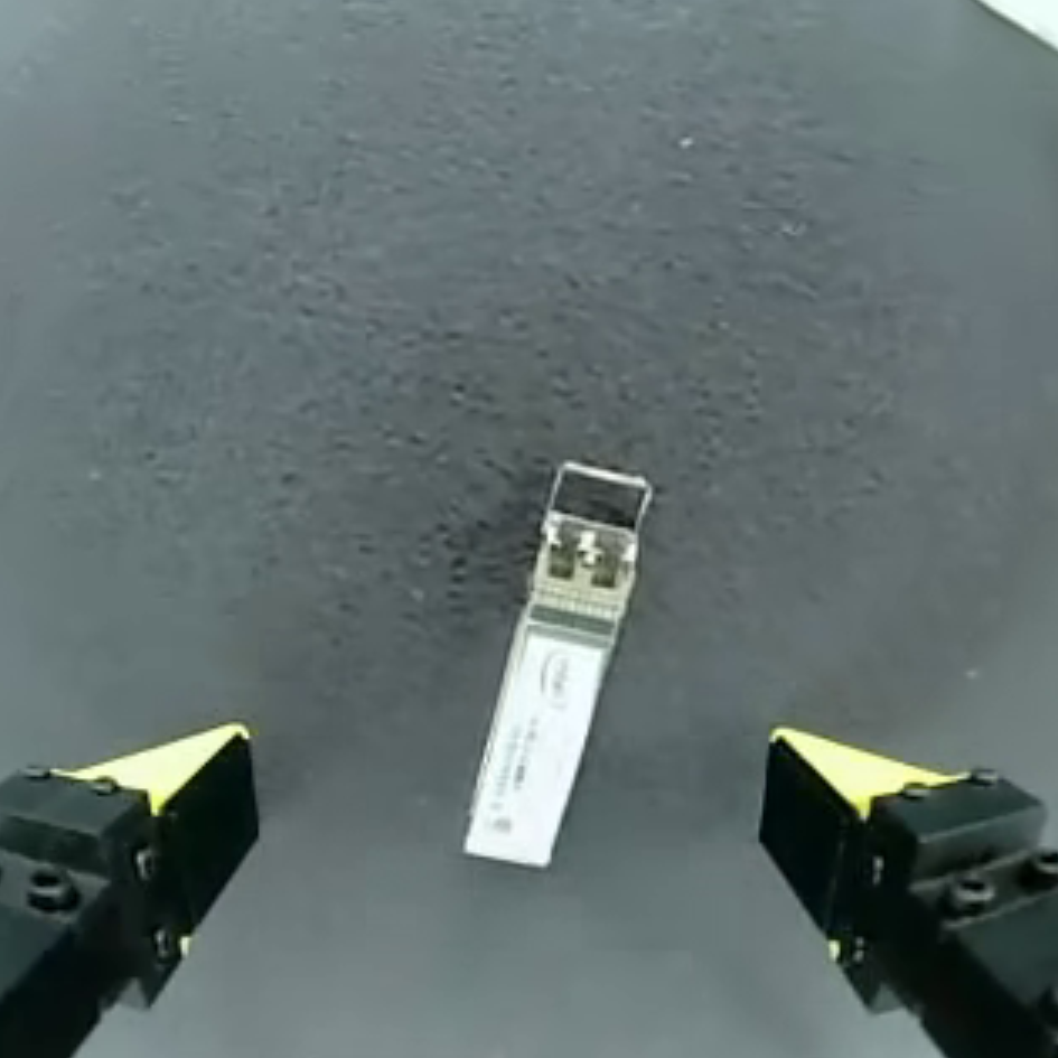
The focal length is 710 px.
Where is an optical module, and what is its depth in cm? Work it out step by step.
Location: (559, 673)
Endpoints: (507, 654), (602, 678)
Size in the image = sqrt((602 - 507)^2 + (678 - 654)^2) = 98 px
Actual size: about 1.5 cm
Depth = focal length * actual size / size in the image = 710 * 1.5 / 98 = 10.9 cm
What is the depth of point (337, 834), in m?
0.113
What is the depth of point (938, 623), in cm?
11.1
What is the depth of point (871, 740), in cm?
11.2
